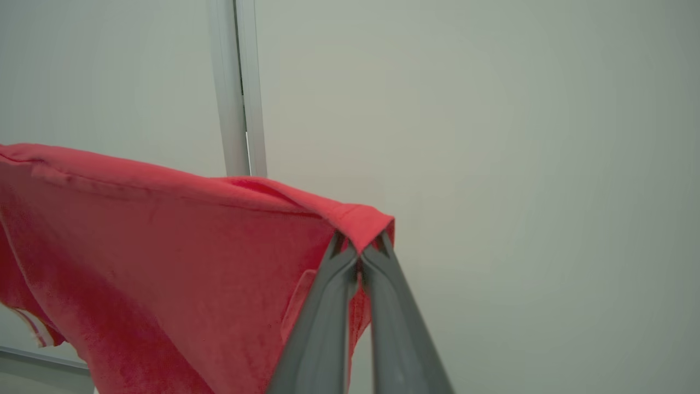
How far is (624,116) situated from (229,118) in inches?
24.99

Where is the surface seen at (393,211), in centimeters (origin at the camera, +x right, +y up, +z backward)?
(7.6, -2.8, -47.4)

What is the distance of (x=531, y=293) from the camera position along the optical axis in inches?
19.51

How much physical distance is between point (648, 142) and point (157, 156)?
2.754ft

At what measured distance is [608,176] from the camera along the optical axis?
423mm

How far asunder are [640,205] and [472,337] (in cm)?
37.5

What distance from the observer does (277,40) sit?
0.416 metres

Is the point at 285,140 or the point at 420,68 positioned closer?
the point at 420,68

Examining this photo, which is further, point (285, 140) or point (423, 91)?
point (285, 140)

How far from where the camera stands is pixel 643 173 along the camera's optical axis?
0.416 m

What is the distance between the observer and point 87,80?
473 millimetres

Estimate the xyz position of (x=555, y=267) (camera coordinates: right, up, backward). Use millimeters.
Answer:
(369, -129, -476)

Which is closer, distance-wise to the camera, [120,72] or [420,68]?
[420,68]

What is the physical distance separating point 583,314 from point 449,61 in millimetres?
532

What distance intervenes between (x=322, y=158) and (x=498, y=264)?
1.205 ft

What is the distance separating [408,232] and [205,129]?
1.332 ft

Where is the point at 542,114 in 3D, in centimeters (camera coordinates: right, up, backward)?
(29.5, 12.5, -40.8)

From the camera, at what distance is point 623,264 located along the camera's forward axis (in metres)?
0.463

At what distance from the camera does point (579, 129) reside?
408mm

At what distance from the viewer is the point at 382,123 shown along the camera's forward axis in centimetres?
43.5

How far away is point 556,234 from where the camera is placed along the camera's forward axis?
459mm
